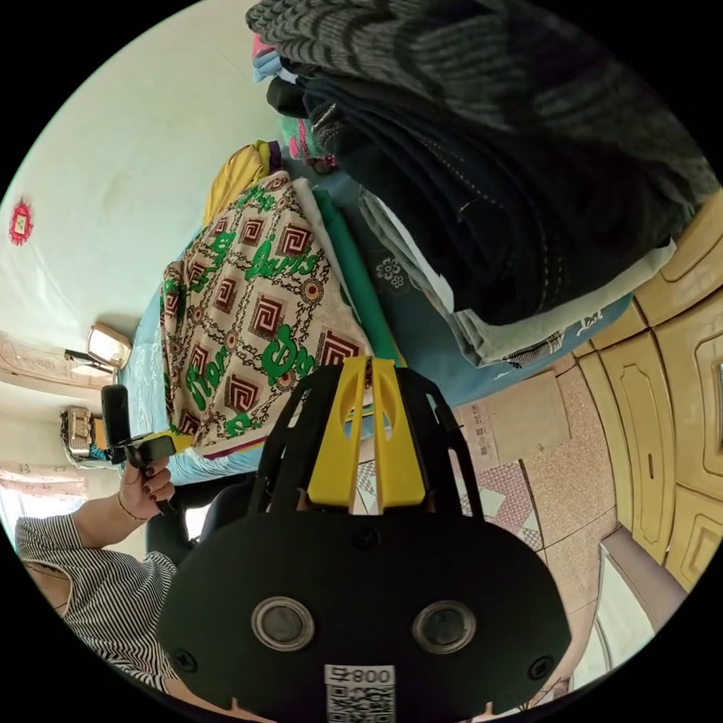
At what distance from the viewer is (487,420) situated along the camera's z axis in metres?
0.867

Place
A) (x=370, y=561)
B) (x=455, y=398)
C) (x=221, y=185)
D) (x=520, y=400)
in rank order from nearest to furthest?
(x=370, y=561) → (x=455, y=398) → (x=221, y=185) → (x=520, y=400)

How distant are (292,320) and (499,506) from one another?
1.141 metres

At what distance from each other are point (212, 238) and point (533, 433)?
127.3cm

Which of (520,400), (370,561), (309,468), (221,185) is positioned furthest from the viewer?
(520,400)

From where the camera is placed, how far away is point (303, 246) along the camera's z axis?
0.948 feet

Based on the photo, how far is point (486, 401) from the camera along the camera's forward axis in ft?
2.875

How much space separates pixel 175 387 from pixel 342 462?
1.295 feet

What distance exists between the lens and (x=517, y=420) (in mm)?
819

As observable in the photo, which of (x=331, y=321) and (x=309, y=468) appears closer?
(x=309, y=468)

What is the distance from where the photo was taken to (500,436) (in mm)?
836

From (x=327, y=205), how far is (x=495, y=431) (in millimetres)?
1012

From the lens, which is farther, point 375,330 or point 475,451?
point 475,451

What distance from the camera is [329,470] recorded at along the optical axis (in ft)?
0.215

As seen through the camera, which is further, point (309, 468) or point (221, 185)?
point (221, 185)

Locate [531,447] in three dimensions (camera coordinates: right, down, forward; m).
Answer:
(0.758, 0.384, 0.773)

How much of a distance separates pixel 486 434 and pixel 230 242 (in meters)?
1.089

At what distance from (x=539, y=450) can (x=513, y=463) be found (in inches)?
5.33

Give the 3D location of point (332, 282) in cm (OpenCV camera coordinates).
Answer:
(-3.8, -10.3, 27.8)

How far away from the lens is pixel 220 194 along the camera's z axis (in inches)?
22.51

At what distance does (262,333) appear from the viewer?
28.6 centimetres

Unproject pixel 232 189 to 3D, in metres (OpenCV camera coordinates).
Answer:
(-0.386, -0.510, 0.483)

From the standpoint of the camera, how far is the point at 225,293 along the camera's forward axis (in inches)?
12.47
